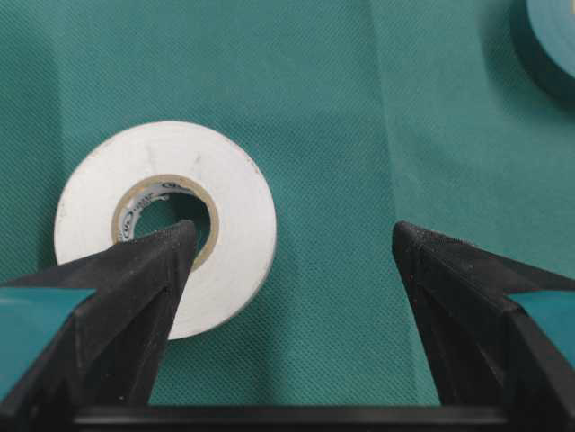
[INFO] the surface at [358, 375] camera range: 20.2 cm
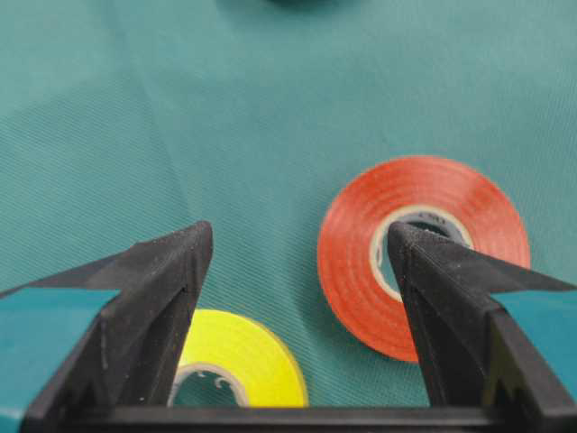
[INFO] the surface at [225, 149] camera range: 23.6 cm
